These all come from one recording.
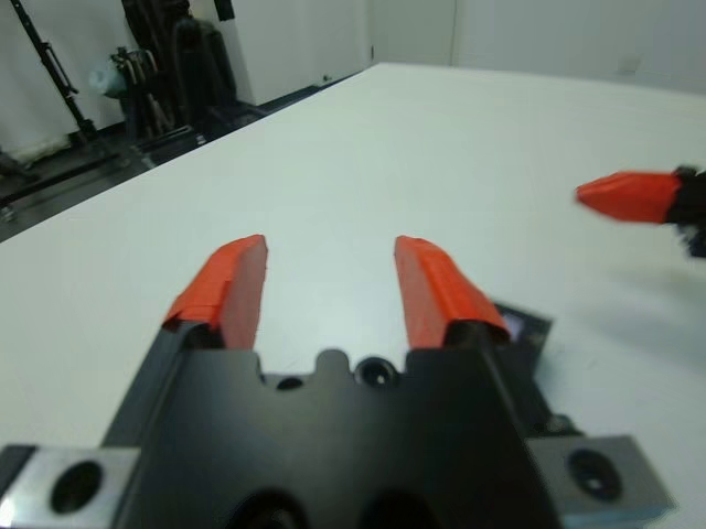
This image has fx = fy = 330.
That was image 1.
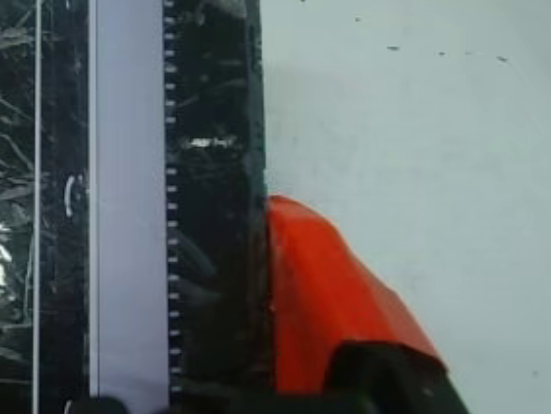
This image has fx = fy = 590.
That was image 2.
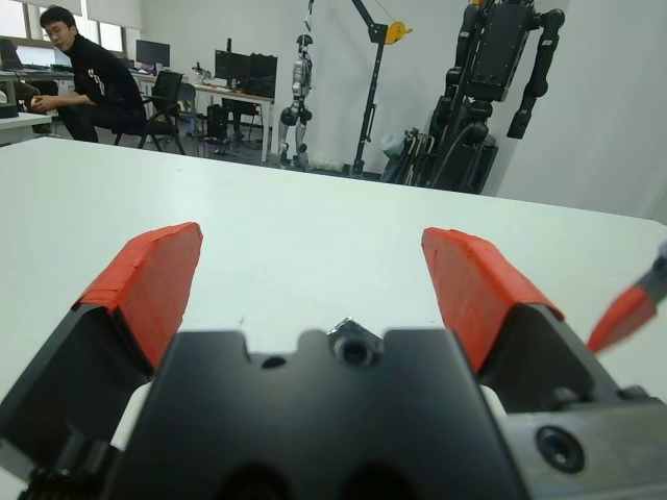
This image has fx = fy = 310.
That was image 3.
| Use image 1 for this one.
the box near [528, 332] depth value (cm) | 20.6 |
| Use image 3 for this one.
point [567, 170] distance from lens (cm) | 234.7 |
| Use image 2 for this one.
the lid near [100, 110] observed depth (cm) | 11.0 |
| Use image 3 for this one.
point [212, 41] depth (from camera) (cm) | 337.0 |
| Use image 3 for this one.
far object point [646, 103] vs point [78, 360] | point [646, 103] |
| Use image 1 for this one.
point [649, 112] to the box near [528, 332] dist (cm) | 44.5 |
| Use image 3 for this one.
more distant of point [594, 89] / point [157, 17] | point [157, 17] |
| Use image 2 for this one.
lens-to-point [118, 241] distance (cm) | 10.5 |
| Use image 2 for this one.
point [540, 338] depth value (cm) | 17.4 |
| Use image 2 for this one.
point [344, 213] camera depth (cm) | 17.1 |
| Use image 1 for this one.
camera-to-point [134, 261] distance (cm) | 35.8 |
